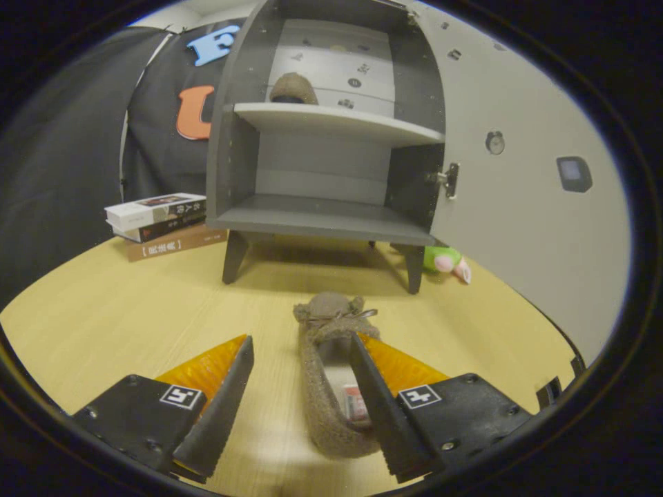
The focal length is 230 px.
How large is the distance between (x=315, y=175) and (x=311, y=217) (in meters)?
0.236

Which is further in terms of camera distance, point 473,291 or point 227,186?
point 473,291

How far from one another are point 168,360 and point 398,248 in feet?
1.317

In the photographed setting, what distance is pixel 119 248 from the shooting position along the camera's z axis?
357 mm

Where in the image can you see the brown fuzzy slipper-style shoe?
(326, 386)

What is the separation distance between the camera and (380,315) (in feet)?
1.071

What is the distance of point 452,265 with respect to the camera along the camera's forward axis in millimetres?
455

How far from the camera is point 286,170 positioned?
51.4 centimetres

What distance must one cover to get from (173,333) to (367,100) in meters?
0.697

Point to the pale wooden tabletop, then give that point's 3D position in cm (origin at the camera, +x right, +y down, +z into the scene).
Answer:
(126,324), at (-26.7, 11.6, 18.9)

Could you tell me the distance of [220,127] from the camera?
229mm

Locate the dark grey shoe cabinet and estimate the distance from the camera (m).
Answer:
(326, 152), 0.504 m

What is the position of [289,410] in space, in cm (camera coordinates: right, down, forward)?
(-3.2, 17.4, 15.7)

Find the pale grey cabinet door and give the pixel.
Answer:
[526,207]

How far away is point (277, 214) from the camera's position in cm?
33.3

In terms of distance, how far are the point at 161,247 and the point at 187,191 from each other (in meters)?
0.427

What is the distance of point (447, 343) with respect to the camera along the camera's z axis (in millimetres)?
278

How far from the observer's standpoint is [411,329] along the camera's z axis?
0.304m

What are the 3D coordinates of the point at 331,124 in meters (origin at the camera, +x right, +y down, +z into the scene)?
(0.008, -0.249, 0.343)

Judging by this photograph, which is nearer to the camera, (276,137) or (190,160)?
(276,137)

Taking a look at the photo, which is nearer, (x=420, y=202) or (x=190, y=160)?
(x=420, y=202)
